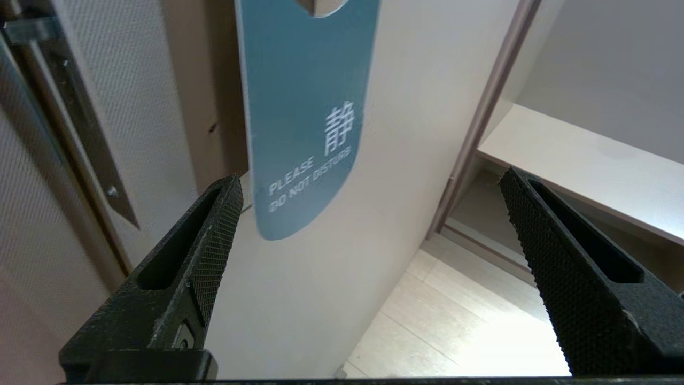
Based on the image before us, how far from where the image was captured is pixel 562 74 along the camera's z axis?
3.806 feet

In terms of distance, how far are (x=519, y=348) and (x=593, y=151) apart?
678mm

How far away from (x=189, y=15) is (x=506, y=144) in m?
1.147

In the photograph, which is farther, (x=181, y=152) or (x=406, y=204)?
(x=406, y=204)

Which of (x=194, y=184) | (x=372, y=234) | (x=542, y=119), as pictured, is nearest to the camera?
(x=194, y=184)

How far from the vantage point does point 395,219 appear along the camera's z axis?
699mm

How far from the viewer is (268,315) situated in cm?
38.8

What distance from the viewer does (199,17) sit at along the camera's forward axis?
14.6 cm

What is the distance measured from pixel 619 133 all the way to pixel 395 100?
113.3cm

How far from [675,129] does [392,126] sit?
114.8 cm

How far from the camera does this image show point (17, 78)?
0.128m

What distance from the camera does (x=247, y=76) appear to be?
0.132m

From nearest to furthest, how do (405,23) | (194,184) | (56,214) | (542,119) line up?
(56,214), (194,184), (405,23), (542,119)

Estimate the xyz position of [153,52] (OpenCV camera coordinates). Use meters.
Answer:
(-0.082, -0.063, 0.150)

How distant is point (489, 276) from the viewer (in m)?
1.177

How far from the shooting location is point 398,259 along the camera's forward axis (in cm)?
95.4

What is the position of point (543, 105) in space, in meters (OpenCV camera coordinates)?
(0.727, -0.330, 1.242)

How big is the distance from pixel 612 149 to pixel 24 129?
1429mm

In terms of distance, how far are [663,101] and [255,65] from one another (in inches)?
54.58

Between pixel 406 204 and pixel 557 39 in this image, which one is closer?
pixel 406 204

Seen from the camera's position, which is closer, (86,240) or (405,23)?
(86,240)

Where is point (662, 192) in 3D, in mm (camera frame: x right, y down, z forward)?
(945, -13, 1006)

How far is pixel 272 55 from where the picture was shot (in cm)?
13.8
